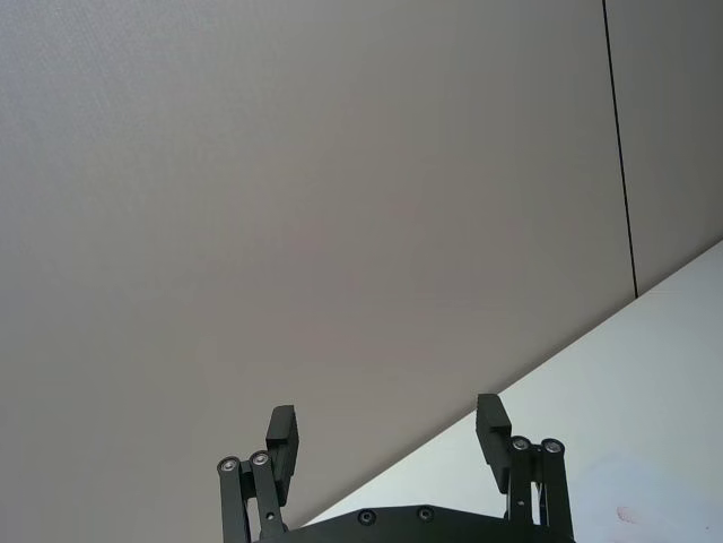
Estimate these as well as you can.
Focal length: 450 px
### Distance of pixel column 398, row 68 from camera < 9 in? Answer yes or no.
no

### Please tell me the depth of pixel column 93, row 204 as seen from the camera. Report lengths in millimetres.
250 mm

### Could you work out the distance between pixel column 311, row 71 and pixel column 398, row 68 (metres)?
0.069 m

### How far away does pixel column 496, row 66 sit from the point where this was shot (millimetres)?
367 mm

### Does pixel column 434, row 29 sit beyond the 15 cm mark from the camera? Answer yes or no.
yes

